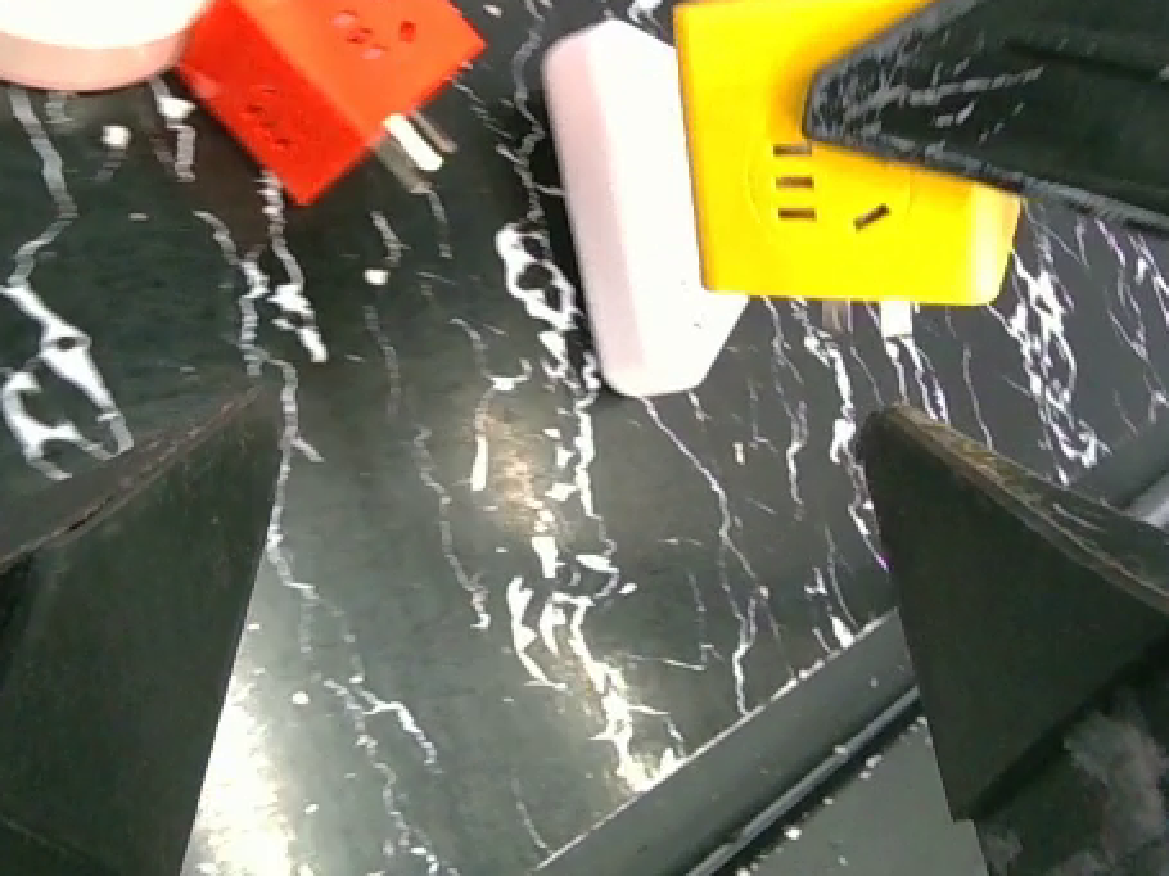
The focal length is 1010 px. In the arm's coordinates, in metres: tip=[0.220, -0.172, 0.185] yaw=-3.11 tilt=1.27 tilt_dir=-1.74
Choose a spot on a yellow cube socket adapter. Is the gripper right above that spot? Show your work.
Yellow cube socket adapter: at (805, 219)
Going straight down, the gripper lands at: (242, 532)
Error right in the picture ≈ 0.049 m
Error up in the picture ≈ 0.046 m
Picture right, in the arm's axes = (cos(yaw), sin(yaw)) = (cos(-3.11), sin(-3.11)) = (-1.000, -0.032)
Picture up, in the arm's axes = (-sin(yaw), cos(yaw)) = (0.032, -1.000)
Move = error right · picture right + error up · picture up = 0.049 · (-1.000, -0.032) + 0.046 · (0.032, -1.000) = (-0.048, -0.048) m
Goal = tip + move = (0.220, -0.172) + (-0.048, -0.048) = (0.172, -0.220) m
Distance to move = √((-0.048)² + (-0.048)²) = 0.068 m
Lined up (within 0.02 m)? 0.068 ≥ 0.02, so no
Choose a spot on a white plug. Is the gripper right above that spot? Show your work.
White plug: at (664, 324)
Going straight down, the gripper lands at: (242, 532)
Error right in the picture ≈ 0.128 m
Error up in the picture ≈ 0.079 m
Picture right, in the arm's axes = (cos(yaw), sin(yaw)) = (cos(-3.11), sin(-3.11)) = (-1.000, -0.032)
Picture up, in the arm's axes = (-sin(yaw), cos(yaw)) = (0.032, -1.000)
Move = error right · picture right + error up · picture up = 0.128 · (-1.000, -0.032) + 0.079 · (0.032, -1.000) = (-0.125, -0.083) m
Goal = tip + move = (0.220, -0.172) + (-0.125, -0.083) = (0.095, -0.255) m
Distance to move = √((-0.125)² + (-0.083)²) = 0.150 m
Lined up (within 0.02 m)? 0.150 ≥ 0.02, so no
